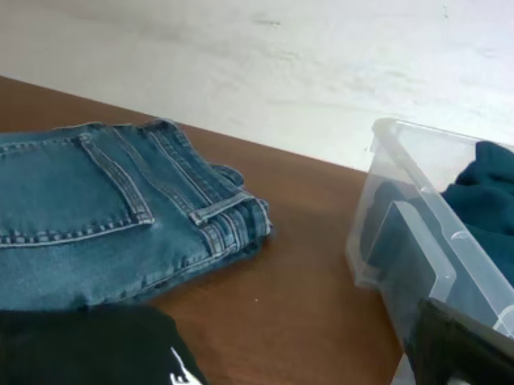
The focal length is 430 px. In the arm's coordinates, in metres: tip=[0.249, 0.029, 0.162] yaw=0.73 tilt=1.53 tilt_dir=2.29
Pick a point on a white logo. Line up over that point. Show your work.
White logo: at (190, 383)
Spot straight below the gripper: below the picture
Error right in the picture ≈ 0.020 m
Error up in the picture ≈ 0.081 m
Picture right, in the arm's axes = (cos(yaw), sin(yaw)) = (cos(0.73), sin(0.73)) = (0.745, 0.667)
Picture up, in the arm's axes = (-sin(yaw), cos(yaw)) = (-0.667, 0.745)
Move = error right * picture right + error up * picture up = 0.020 * (0.745, 0.667) + 0.081 * (-0.667, 0.745) = (-0.039, 0.074) m
New position = tip + move = (0.249, 0.029) + (-0.039, 0.074) = (0.210, 0.103) m
Distance to move = sqrt((-0.039)^2 + 0.074^2) = 0.084 m
Already lined up (within 0.02 m)? 0.084 >= 0.02, so no
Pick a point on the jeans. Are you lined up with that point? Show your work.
Jeans: at (68, 218)
Spot straight below the gripper: below the picture
Error right in the picture ≈ -0.077 m
Error up in the picture ≈ 0.190 m
Picture right, in the arm's axes = (cos(yaw), sin(yaw)) = (cos(0.73), sin(0.73)) = (0.745, 0.667)
Picture up, in the arm's axes = (-sin(yaw), cos(yaw)) = (-0.667, 0.745)
Move = error right * picture right + error up * picture up = -0.077 * (0.745, 0.667) + 0.190 * (-0.667, 0.745) = (-0.184, 0.090) m
New position = tip + move = (0.249, 0.029) + (-0.184, 0.090) = (0.065, 0.119) m
Distance to move = sqrt((-0.184)^2 + 0.090^2) = 0.205 m
Lined up (within 0.02 m)? 0.205 >= 0.02, so no
